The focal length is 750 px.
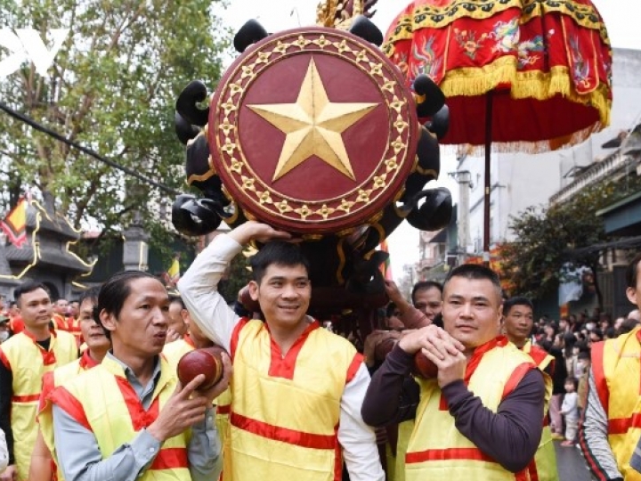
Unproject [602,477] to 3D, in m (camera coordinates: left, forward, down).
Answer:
(-1.15, 3.05, 0.97)

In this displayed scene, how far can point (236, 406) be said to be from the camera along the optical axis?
2.77m

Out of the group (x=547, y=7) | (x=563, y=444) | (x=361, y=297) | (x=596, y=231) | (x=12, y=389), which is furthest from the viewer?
(x=596, y=231)

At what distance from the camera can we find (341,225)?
9.28 ft

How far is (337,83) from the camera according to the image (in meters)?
2.92

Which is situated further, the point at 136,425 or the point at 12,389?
the point at 12,389

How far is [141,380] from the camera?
9.00ft

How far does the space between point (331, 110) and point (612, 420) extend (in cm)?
181

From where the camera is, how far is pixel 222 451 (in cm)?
275

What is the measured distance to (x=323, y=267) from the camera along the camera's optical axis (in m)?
3.20

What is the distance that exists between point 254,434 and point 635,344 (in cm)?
178

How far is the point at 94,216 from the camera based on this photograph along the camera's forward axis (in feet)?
71.3

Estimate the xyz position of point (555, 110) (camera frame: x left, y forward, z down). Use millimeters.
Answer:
(-1758, 5599, -971)

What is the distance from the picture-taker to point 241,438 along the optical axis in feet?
8.96

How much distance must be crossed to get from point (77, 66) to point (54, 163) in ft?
8.52

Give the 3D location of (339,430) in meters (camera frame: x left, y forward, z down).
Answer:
(-0.07, 2.72, 0.69)

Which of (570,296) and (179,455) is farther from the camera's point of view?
(570,296)

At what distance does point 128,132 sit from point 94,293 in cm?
1569

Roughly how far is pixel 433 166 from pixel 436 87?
32cm

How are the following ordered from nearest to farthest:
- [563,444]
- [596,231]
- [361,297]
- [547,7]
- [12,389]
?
[361,297] → [547,7] → [12,389] → [563,444] → [596,231]

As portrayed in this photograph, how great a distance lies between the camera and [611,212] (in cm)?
1445

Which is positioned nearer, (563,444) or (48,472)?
(48,472)

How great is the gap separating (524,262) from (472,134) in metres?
14.7
